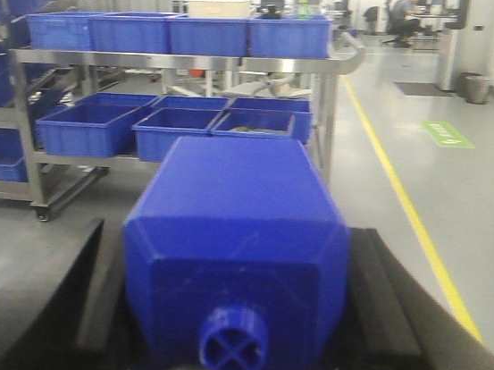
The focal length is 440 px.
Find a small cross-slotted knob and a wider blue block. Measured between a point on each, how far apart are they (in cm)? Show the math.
Small cross-slotted knob: pixel (234, 350), depth ≈ 7.6 cm
Wider blue block: pixel (238, 222), depth ≈ 8.1 cm
Difference in the image plane ≈ 2.1 cm
Depth difference = 8.1 − 7.6 = 0.5 cm
Total distance = √(difference in the image plane² + depth difference²) = √(2.1² + 0.5²) = 2.2 cm
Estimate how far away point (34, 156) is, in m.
2.145
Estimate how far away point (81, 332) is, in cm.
7.7
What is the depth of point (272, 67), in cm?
186.2
